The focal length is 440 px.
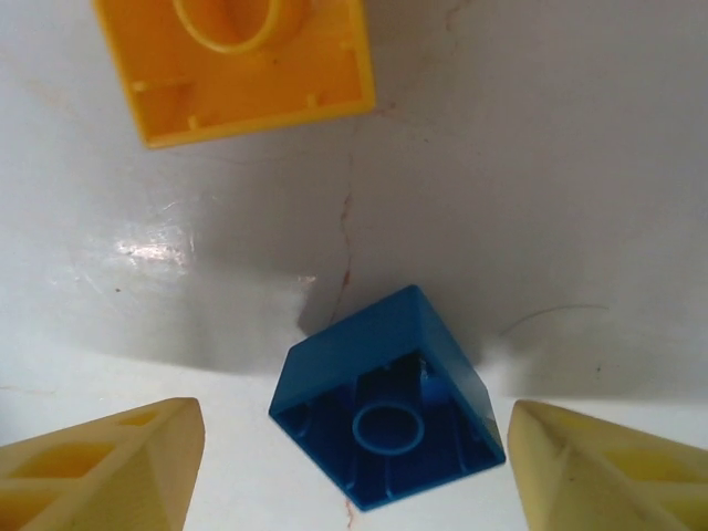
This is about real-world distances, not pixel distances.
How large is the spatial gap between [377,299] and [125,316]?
0.059 m

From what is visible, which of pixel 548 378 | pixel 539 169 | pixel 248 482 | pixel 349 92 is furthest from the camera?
pixel 248 482

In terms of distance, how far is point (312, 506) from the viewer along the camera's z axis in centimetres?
12.7

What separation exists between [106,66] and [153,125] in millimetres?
29

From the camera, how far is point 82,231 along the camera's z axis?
0.302 ft

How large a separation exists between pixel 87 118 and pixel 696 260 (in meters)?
0.120

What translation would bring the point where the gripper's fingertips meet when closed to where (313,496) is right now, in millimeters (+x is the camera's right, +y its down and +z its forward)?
(-12, 33, 31)

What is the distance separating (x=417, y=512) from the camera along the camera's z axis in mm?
125

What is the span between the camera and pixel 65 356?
0.108 metres

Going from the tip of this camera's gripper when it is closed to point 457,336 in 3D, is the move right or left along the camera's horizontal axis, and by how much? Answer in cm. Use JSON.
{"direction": "right", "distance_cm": 2.2}

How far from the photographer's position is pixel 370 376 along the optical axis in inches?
3.37

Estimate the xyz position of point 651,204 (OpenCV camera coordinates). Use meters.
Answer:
(0.056, -0.011, 0.080)

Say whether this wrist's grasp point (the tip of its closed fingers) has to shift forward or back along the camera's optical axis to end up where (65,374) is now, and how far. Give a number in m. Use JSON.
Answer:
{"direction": "forward", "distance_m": 0.017}

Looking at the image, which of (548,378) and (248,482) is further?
(248,482)

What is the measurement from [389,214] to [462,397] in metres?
0.037

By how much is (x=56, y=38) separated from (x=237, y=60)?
34mm

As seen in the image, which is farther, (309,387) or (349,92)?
(309,387)

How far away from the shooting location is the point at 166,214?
3.49 inches

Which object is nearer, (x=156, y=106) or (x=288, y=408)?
(x=156, y=106)

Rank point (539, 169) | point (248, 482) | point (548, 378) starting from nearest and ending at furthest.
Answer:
point (539, 169), point (548, 378), point (248, 482)

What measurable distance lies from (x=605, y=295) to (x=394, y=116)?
0.057m

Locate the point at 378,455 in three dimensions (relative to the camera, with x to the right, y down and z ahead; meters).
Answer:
(0.006, 0.042, 0.095)

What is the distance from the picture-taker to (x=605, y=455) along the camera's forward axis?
0.226ft

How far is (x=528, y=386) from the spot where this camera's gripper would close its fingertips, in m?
0.041

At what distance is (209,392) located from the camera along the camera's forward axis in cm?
11.0

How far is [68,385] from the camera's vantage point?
4.45 inches

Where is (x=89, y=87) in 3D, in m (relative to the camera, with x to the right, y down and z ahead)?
(-0.048, -0.032, 0.079)
